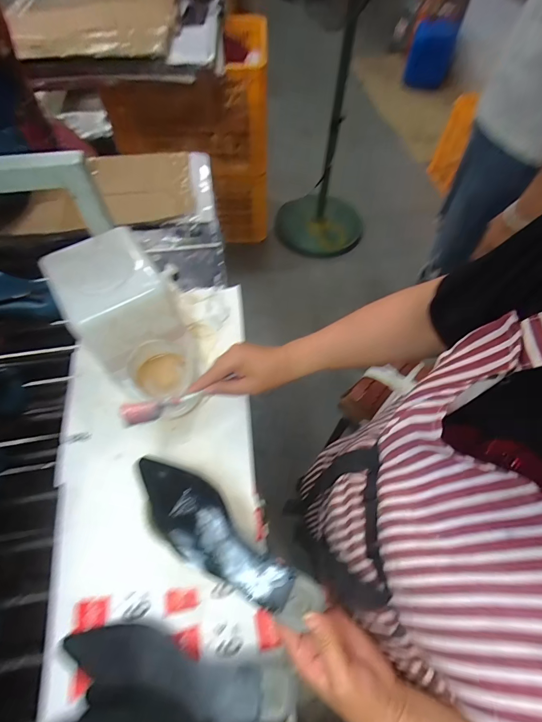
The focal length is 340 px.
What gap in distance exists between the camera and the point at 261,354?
1.396 ft

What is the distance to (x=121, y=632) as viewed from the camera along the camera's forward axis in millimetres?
399

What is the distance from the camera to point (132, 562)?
438 mm

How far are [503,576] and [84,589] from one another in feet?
1.50

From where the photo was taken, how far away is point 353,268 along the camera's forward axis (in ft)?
6.25

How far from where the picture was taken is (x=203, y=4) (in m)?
1.36

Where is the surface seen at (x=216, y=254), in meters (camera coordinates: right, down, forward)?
(-0.115, -0.223, 0.712)

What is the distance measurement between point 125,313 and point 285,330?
54.21 inches

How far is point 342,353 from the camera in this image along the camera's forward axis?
424mm

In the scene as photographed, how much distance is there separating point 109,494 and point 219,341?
0.961 ft

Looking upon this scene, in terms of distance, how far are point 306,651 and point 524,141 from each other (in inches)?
39.15

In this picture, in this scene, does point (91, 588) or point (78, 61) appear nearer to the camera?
point (91, 588)

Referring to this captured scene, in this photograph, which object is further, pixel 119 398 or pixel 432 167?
pixel 432 167

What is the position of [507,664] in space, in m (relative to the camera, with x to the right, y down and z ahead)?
(0.120, 0.154, 0.173)

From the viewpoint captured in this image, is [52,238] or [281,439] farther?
[281,439]

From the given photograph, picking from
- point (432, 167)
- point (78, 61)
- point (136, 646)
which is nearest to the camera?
point (136, 646)

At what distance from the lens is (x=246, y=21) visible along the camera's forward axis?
1.35 meters

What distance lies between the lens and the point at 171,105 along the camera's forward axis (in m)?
1.24

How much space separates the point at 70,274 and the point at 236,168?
54.93 inches

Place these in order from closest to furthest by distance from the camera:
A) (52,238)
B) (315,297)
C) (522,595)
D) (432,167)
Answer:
(522,595) < (52,238) < (315,297) < (432,167)

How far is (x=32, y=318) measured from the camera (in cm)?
65.0

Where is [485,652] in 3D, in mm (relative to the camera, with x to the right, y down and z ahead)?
(114, 155, 181)

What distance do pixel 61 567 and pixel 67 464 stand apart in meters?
0.13
